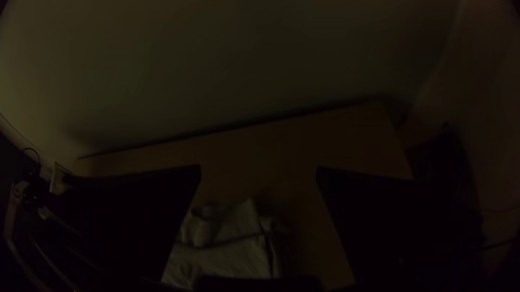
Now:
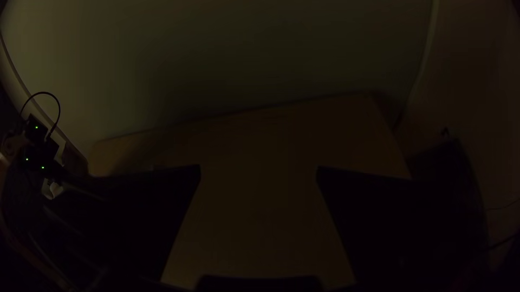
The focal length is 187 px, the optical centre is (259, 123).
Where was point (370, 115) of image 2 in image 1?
[384, 135]
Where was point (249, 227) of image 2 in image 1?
[247, 276]
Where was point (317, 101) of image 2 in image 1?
[320, 116]
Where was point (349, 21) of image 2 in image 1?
[371, 16]
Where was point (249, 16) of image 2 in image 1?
[229, 9]
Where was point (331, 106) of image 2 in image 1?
[338, 122]
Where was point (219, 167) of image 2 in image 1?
[206, 206]
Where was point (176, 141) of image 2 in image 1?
[153, 168]
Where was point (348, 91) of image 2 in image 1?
[356, 97]
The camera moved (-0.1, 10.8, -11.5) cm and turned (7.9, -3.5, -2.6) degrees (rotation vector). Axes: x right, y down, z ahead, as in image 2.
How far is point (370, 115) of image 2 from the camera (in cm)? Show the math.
Same point in image 1: (384, 135)
Lens distortion: too large to triangulate
Depth ≈ 43.7 cm
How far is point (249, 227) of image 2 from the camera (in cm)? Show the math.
Same point in image 1: (247, 276)
Lens distortion: too large to triangulate
Depth ≈ 33.4 cm
